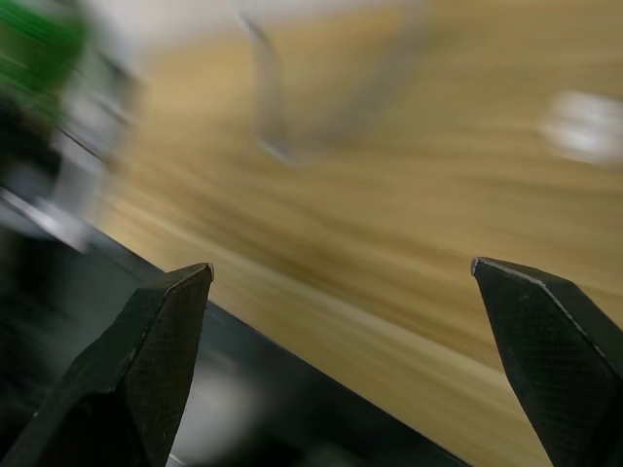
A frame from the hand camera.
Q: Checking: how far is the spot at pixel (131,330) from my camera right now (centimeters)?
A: 6.6 centimeters
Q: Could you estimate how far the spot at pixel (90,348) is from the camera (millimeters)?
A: 64 millimeters
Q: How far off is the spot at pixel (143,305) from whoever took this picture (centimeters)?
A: 7.2 centimeters
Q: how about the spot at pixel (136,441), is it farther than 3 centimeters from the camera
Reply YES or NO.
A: YES
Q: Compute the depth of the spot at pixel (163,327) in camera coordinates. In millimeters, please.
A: 70 millimeters
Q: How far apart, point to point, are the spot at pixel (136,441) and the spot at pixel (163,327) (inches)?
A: 0.7 inches
